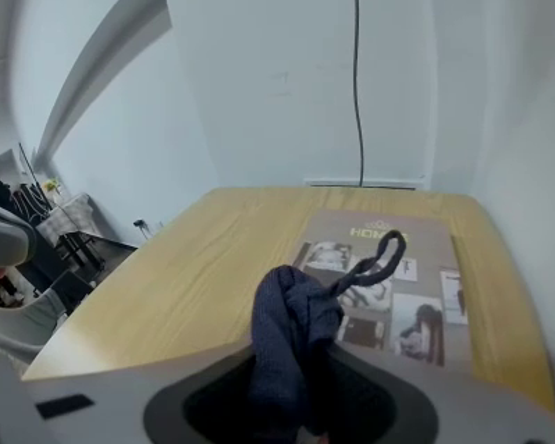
How far does the cloth located at (285, 327) lie from the point of view of this shot (cm)?
9.5 cm

distance from camera to the spot at pixel (392, 127) (cm)?
43.1 cm

I'd like the distance from the camera to the spot at pixel (160, 194). In cm, please.
120.2 cm

please estimate depth for the spot at pixel (260, 196)
In cm, please.
46.2 cm

Looking at this photo, what's the depth of the spot at pixel (405, 124) (cm)?
41.3 cm

Please determine whether the spot at pixel (135, 64) is closer to the camera than the spot at pixel (419, 178). Write 1 for yes and 0 for no.
0

